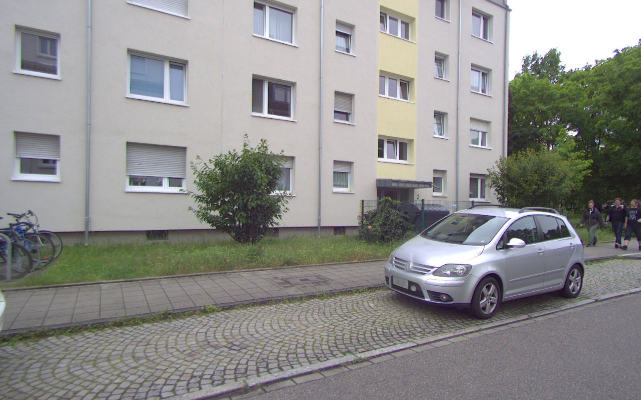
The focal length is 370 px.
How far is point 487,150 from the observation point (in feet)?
65.3

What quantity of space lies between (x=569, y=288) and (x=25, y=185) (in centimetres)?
1303

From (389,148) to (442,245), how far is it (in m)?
13.2

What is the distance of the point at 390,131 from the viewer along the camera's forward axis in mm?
16348

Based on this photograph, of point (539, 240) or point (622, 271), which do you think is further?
point (622, 271)

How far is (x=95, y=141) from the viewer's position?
10592 mm

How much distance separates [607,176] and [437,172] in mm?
25655

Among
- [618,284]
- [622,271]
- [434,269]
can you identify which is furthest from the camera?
[622,271]

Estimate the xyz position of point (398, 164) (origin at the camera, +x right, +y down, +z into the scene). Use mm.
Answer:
(3550, -1548, 16624)

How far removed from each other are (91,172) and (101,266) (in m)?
4.92

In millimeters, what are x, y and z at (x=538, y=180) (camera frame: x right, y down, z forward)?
(9576, -821, 16085)

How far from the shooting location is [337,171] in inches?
603

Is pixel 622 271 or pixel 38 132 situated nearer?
pixel 622 271

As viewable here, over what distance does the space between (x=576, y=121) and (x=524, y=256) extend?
3170cm

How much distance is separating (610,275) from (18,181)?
15.0 m

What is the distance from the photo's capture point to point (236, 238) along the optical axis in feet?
33.1

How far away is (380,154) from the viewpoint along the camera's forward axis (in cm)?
1651

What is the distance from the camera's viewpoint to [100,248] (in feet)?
30.2

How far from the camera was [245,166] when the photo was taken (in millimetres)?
9262

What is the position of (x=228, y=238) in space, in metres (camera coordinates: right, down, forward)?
(-2.77, 1.13, 11.02)

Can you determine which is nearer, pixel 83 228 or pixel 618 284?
pixel 618 284

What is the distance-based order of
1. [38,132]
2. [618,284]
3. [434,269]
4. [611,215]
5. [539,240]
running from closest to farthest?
[434,269]
[539,240]
[618,284]
[38,132]
[611,215]

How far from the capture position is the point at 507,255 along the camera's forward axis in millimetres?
5704
